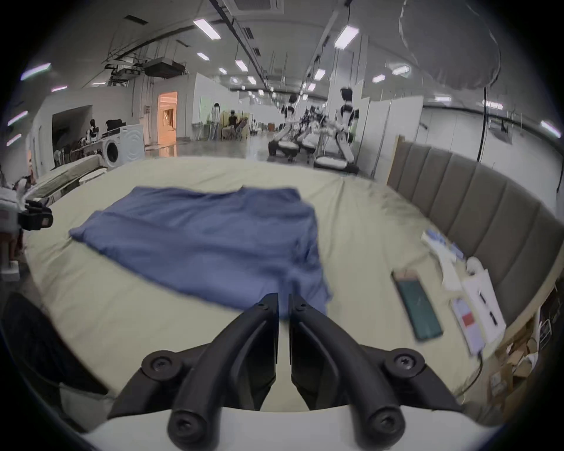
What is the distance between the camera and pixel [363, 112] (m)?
3.368 metres or so.
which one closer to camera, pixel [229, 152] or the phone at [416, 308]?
Going with the phone at [416, 308].
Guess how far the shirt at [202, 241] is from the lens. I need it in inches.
11.6 inches, roughly.
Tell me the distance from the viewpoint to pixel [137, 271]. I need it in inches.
8.3 inches or so.
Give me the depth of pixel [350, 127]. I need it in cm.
Somewhere near 211.8 centimetres.
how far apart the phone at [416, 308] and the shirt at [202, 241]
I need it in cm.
Somewhere around 41.7 centimetres.
